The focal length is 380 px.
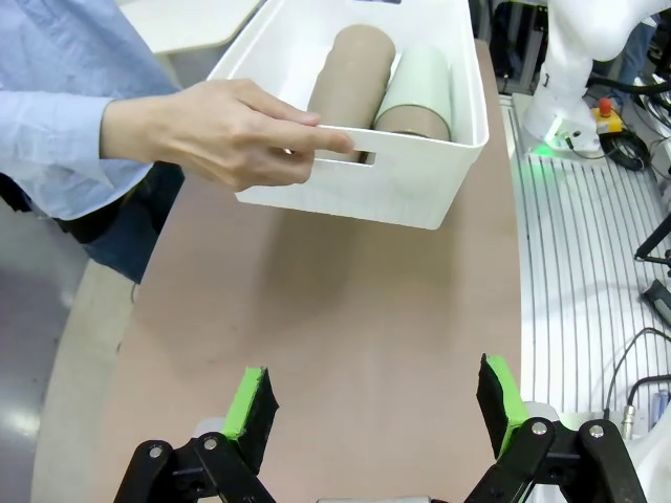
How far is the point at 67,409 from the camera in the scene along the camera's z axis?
1.36 metres

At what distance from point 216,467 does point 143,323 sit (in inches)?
21.50

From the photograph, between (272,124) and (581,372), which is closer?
(272,124)

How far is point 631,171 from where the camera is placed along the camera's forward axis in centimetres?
78.2

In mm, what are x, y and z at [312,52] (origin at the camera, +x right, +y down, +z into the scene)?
(-36, -309, 514)

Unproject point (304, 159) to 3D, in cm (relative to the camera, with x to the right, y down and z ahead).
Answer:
(-2.5, -7.7, 28.9)

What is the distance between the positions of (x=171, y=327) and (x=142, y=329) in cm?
5.6

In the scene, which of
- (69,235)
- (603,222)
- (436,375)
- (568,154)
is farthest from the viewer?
(69,235)

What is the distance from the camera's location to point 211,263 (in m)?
0.59

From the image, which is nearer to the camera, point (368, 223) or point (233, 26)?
point (368, 223)

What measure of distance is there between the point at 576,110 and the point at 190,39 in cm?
113.7

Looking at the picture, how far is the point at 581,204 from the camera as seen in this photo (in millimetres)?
745

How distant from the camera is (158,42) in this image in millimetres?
1046

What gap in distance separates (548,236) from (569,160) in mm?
257

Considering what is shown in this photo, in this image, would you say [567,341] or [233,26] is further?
[233,26]

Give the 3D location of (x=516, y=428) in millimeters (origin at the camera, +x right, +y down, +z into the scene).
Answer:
(51, 48, 92)

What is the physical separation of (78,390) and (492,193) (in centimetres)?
182.6

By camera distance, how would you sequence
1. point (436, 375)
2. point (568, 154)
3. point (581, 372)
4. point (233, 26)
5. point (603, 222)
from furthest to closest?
1. point (233, 26)
2. point (568, 154)
3. point (603, 222)
4. point (581, 372)
5. point (436, 375)

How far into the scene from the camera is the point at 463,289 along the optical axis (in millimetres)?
529

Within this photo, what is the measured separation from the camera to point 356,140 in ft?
0.94

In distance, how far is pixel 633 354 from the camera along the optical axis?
1.857 feet

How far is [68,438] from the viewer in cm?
129.3

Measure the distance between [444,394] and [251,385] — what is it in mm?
403
